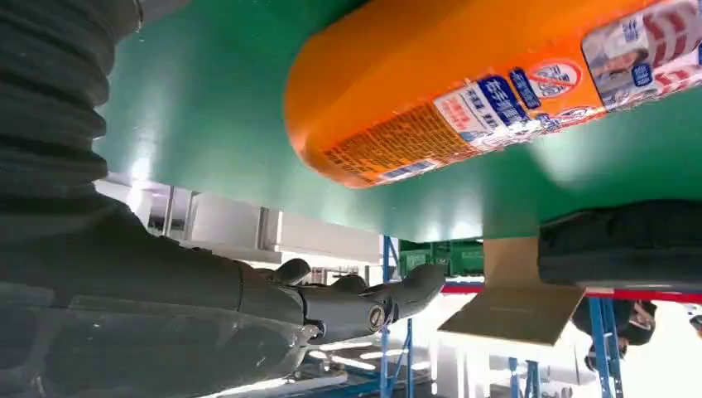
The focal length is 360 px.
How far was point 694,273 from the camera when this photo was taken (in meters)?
0.441

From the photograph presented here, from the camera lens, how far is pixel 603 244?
0.498 meters

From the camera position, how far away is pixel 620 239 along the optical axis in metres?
0.475

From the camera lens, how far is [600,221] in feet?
1.662

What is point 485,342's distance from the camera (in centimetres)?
65.0

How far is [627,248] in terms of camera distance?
46.5 centimetres
